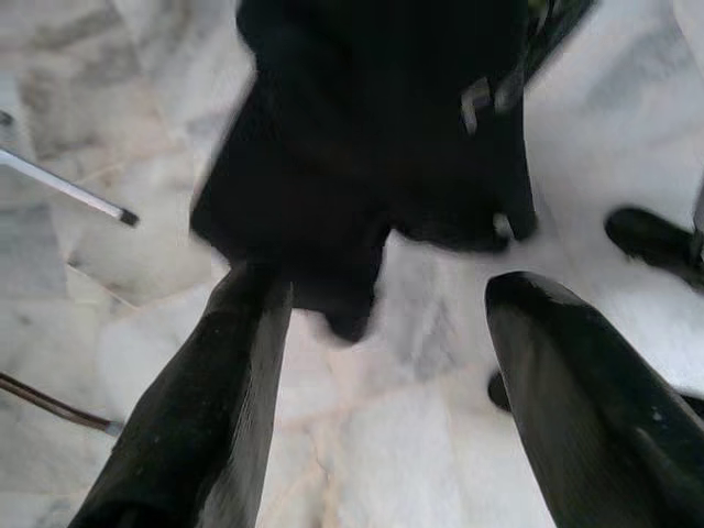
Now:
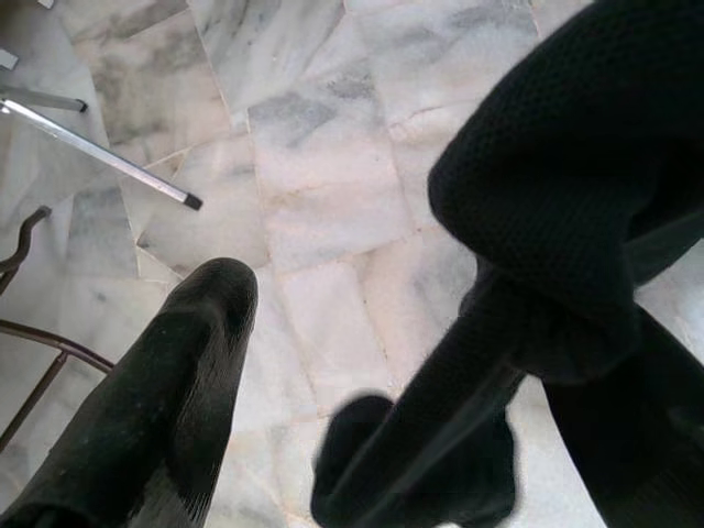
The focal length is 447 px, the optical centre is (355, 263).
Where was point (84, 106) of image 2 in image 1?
[8, 118]
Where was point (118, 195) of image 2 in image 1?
[45, 212]
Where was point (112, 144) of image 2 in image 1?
[40, 158]
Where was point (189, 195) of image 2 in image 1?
[124, 210]
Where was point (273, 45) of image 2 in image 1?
[212, 62]
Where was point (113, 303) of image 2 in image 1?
[39, 326]
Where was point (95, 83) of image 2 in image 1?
[21, 95]
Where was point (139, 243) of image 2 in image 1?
[69, 262]
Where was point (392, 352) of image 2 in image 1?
[334, 365]
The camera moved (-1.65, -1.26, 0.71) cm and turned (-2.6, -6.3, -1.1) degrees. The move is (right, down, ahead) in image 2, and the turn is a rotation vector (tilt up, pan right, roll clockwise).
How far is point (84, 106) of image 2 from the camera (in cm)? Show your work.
Match in image 1: (8, 118)
Lens distortion: small
Without the rotation = (8, 118) rotated by (2.6, 6.3, 1.1) degrees = (79, 101)
Shift in x = 79 − 84 = -5 px, too small to triangulate
Estimated depth ≈ 104.5 cm
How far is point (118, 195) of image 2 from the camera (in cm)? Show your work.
Match in image 1: (45, 212)
Lens distortion: small
Without the rotation = (45, 212) rotated by (2.6, 6.3, 1.1) degrees = (112, 190)
Shift in x = 112 − 118 = -6 px, too small to triangulate
Estimated depth ≈ 97.5 cm
